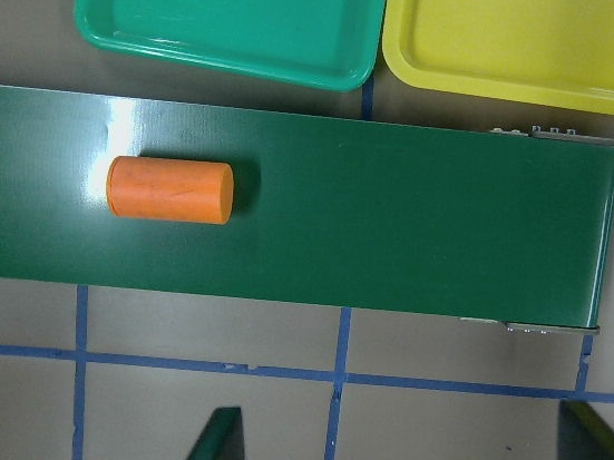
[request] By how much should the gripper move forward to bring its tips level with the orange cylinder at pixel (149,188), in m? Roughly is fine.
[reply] 0.23 m.
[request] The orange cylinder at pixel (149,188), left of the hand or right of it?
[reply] Left.
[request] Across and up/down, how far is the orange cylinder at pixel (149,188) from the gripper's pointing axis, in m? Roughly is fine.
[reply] 0.16 m left, then 0.06 m up.
